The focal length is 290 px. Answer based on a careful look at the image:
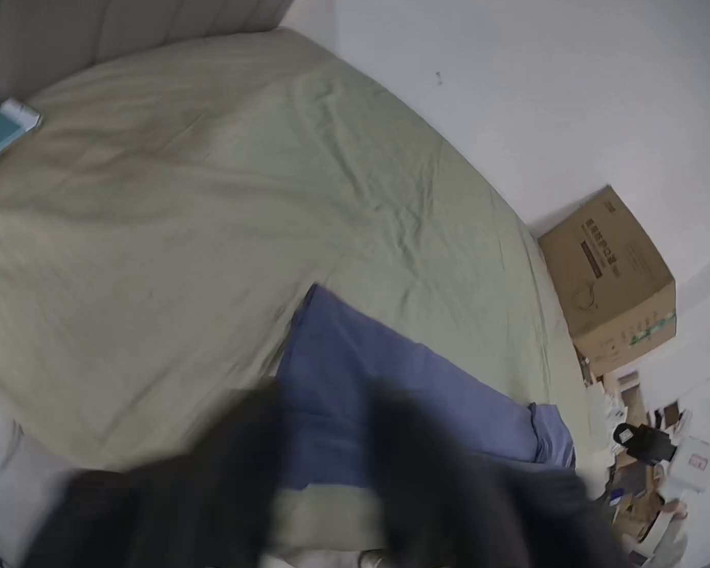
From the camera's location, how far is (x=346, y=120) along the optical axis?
19.80 inches

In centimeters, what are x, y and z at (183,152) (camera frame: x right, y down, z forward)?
(-16.9, -13.0, 23.4)

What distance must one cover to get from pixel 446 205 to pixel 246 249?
48.4 cm

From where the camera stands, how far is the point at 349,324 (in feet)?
0.863

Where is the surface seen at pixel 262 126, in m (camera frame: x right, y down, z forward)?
(-0.120, -0.209, 0.334)

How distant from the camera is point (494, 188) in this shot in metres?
1.161

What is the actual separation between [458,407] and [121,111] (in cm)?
49.5

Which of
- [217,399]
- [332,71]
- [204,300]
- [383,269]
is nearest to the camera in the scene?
[217,399]

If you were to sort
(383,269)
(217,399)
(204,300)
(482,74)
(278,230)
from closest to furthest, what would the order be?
(217,399) < (204,300) < (278,230) < (383,269) < (482,74)

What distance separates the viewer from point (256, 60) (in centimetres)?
43.3

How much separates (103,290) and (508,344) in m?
0.571

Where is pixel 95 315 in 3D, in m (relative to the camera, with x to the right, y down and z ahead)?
(-0.160, 0.024, 0.133)

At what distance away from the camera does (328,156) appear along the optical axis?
392 mm

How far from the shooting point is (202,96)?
29.0 centimetres

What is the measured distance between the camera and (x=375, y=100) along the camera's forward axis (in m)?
0.711

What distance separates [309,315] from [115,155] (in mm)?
230

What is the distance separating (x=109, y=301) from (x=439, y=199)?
58.6cm

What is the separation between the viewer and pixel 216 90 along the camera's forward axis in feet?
1.030

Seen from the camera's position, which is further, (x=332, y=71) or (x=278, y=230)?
(x=332, y=71)

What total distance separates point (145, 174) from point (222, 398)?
199 mm

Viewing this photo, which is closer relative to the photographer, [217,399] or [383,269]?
[217,399]

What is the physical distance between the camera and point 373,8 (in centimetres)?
68.6

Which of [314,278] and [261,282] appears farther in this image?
[314,278]
